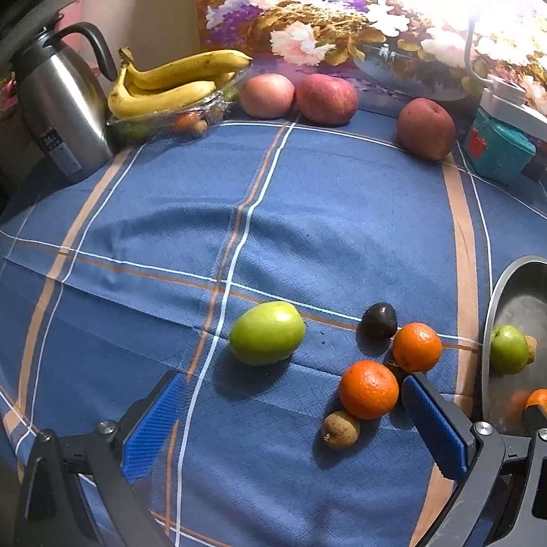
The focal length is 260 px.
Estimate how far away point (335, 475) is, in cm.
15.1
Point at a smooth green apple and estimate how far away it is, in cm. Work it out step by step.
Pixel: (268, 333)
Edge pixels: (234, 353), (299, 315)
Apparent span = sqrt((299 - 234)^2 + (353 - 315)^2) = 75 px
True span: about 4.8 cm
Depth = focal length * true span / apparent span = 260 * 4.8 / 75 = 16.6 cm
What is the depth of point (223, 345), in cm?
18.5
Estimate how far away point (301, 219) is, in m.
0.216
